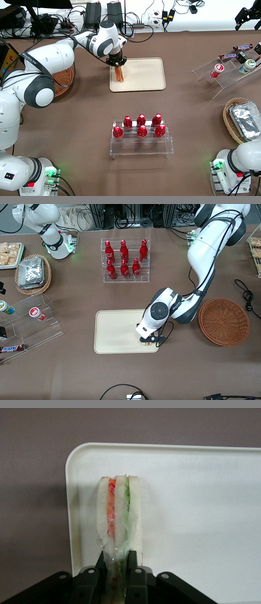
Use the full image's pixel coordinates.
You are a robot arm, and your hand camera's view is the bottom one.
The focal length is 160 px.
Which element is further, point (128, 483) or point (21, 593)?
point (128, 483)

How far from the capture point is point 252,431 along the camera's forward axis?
0.215 m

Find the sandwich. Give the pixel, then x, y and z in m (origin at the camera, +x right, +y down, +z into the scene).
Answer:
(118, 514), at (-0.013, 0.006, 0.151)

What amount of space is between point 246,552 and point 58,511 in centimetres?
29.2

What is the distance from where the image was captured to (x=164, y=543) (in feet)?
0.772

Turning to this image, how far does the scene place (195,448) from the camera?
21.0 centimetres

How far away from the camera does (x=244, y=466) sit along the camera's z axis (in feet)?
0.733

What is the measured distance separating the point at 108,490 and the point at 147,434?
9.7 cm

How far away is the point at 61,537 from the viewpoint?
221mm

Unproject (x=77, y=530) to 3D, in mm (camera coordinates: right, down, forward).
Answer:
(-75, 31, 219)

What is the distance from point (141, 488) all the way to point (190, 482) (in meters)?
0.070

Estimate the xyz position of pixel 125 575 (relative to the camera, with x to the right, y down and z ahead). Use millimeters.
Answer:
(-5, 58, 135)

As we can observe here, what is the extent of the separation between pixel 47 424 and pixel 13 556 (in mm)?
184

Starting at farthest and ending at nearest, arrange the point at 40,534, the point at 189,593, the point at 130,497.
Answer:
1. the point at 40,534
2. the point at 130,497
3. the point at 189,593

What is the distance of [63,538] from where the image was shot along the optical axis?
22.2cm

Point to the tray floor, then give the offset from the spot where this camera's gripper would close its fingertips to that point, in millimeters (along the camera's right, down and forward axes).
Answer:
(196, 510), offset (106, -49, 66)

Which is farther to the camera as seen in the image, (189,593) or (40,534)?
(40,534)

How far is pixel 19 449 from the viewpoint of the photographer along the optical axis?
19.6 centimetres

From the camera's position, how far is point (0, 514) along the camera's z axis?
20.9 centimetres
